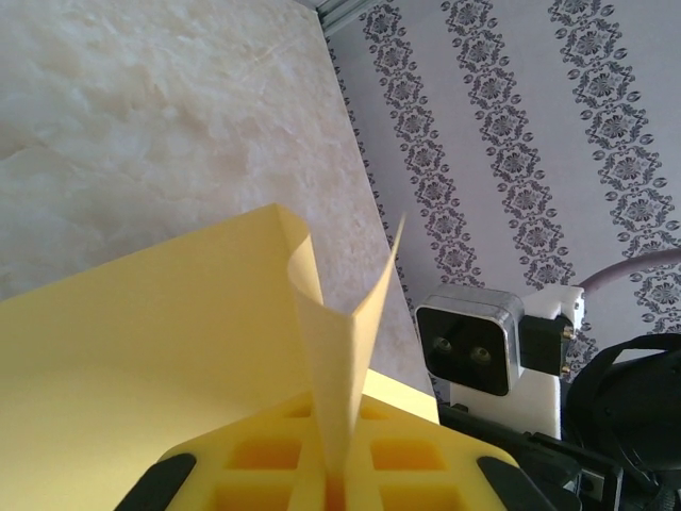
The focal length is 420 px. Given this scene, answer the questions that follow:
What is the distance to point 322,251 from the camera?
520mm

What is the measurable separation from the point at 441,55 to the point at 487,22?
80 mm

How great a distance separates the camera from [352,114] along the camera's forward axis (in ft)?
2.492

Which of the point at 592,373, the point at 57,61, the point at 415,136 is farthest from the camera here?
the point at 415,136

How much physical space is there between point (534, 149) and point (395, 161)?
22.3 cm

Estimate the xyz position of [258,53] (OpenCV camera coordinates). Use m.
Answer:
(-0.093, -0.253, 0.512)

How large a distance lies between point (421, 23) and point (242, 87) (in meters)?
0.375

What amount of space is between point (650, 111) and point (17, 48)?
2.256ft

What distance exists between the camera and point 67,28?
314 millimetres

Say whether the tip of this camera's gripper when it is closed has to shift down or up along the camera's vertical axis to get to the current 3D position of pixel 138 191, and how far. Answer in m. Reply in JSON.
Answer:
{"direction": "up", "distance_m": 0.088}

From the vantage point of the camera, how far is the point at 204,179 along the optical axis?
1.283 feet

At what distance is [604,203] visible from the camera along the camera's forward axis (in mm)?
588

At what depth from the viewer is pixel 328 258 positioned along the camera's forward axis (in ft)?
1.725

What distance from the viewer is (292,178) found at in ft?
1.663

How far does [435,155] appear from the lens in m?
0.698

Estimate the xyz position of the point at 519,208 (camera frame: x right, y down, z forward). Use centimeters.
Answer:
(28.8, -7.9, 64.5)

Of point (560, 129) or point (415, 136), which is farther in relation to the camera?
point (415, 136)

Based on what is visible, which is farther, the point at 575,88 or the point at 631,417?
the point at 575,88

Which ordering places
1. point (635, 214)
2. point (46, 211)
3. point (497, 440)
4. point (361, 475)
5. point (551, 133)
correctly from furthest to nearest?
point (551, 133)
point (635, 214)
point (46, 211)
point (497, 440)
point (361, 475)

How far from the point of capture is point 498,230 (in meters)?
0.667

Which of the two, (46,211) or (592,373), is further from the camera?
(46,211)

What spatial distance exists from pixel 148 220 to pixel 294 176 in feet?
0.710

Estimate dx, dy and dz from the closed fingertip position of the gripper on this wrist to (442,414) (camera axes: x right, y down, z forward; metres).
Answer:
(0.053, 0.043, 0.114)

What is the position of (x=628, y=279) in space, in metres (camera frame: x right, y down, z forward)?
(0.415, 0.029, 0.583)

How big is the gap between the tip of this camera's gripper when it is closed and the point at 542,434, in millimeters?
150

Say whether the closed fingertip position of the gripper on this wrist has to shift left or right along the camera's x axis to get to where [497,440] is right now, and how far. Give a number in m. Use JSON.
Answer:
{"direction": "right", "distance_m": 0.073}

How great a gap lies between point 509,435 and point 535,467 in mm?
21
